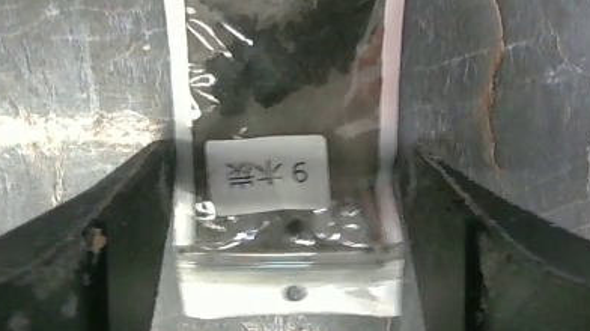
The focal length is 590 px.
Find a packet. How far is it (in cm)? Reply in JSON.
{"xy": [285, 48], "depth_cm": 14.7}
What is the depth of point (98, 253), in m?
0.093
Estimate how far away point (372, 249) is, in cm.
16.0
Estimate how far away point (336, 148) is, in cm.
15.3
